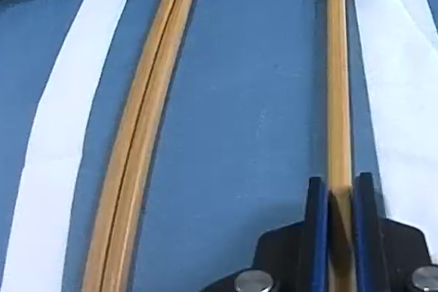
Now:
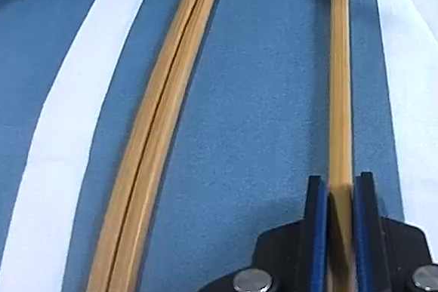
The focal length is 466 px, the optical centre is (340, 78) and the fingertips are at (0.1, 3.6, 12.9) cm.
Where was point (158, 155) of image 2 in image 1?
[145, 148]
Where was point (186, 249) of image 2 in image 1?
[180, 242]
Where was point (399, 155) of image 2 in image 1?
[376, 130]
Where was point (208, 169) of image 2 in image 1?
[196, 160]
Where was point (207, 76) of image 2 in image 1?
[191, 68]
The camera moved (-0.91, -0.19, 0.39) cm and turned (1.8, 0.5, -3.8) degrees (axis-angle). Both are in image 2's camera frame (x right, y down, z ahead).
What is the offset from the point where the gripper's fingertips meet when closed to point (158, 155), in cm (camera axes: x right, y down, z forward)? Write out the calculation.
Same point in image 1: (145, 148)
Lens distortion: too large to triangulate
Estimated depth ≈ 13.8 cm
Right of the camera ≈ -5.8 cm
Down from the camera ≈ 2.4 cm
Offset = (right, down, depth) − fingertips = (-5.8, 2.4, 13.8) − (0.1, 3.6, 12.9) = (-5.9, -1.2, 0.9) cm
Between the fingers? no
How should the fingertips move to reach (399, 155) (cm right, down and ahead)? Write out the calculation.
Same point in image 1: (376, 130)
Lens distortion: small
Corrected for the turn = (376, 130) rotated by (-1.8, -0.5, 3.8) degrees = (368, 147)
Disparity in x = 368 − 399 = -31 px
Pixels from centre = 368 − 340 = 28 px
Depth = (focal length × move right − pixels from centre × move ahead) / disparity = (466 × (-0.91) − 28 × 0.39) / (-31) = (-424.06 − 10.92) / (-31) = -434.98 / (-31) = 14.0 cm
Right of the camera = (x − centre x) × depth / focal length = (399 − 340) × 14.0 / 466 = 1.8 cm
Down from the camera = (y − centre y) × depth / focal length = (155 − 78) × 14.0 / 466 = 2.3 cm
Offset = (right, down, depth) − fingertips = (1.8, 2.3, 14.0) − (0.1, 3.6, 12.9) = (1.7, -1.3, 1.1) cm
Between the fingers? maybe
